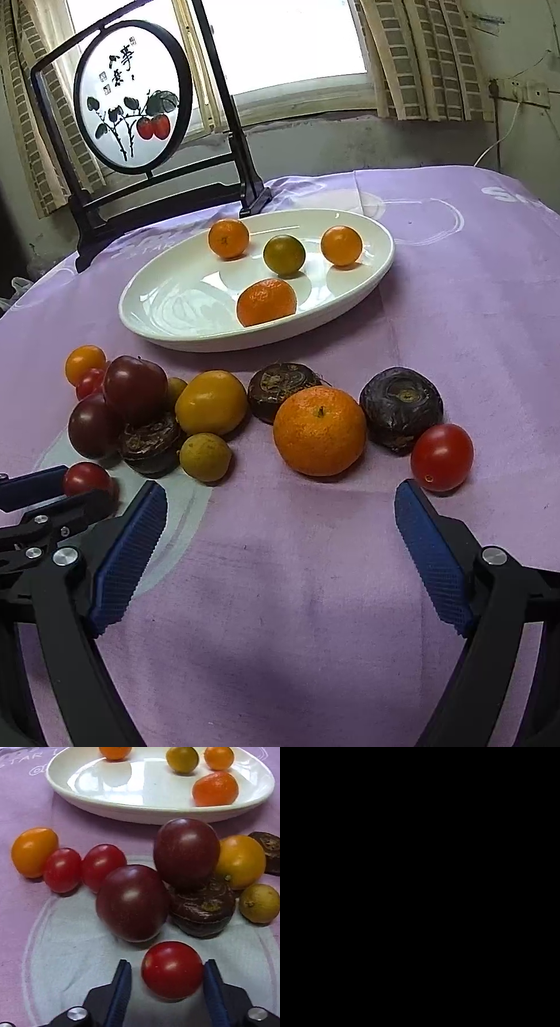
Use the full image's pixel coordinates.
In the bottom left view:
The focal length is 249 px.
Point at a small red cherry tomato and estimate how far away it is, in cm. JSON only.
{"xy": [172, 971], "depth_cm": 10.8}
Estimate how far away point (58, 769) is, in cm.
23.0
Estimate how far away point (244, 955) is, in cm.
14.3
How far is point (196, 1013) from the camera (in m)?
0.121
